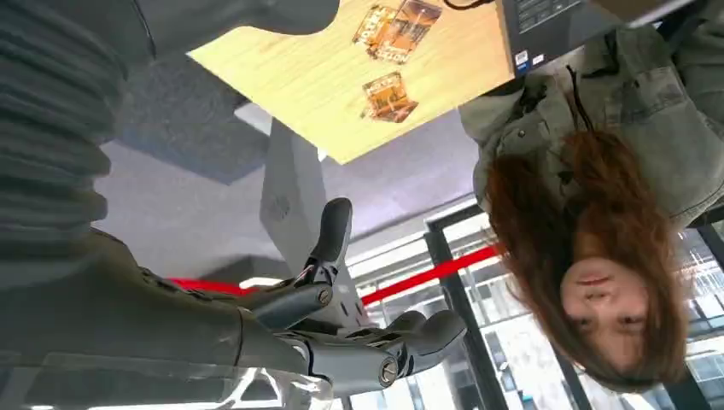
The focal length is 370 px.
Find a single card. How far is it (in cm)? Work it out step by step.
Location: (388, 96)
Opposite edges: (366, 110), (406, 93)
Apparent size = sqrt((406 - 366)**2 + (110 - 93)**2) = 43 px
True size ~ 6.5 cm
Depth = focal length * true size / apparent size = 370 * 6.5 / 43 = 55.9 cm
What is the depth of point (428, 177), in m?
2.937
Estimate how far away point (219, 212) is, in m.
2.475
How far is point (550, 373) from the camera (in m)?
3.134
